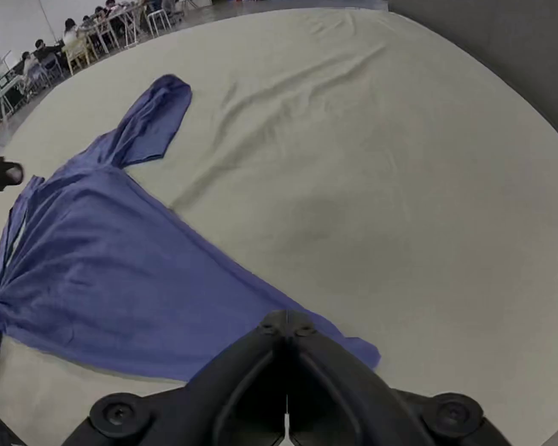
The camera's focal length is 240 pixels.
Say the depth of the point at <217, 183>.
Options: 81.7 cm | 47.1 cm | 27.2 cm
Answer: 27.2 cm
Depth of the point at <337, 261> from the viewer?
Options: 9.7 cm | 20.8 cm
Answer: 20.8 cm
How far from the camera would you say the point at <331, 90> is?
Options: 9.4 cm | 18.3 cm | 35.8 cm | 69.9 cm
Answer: 35.8 cm
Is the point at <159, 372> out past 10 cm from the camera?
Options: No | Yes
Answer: Yes
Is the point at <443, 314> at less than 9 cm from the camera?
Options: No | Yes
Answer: No
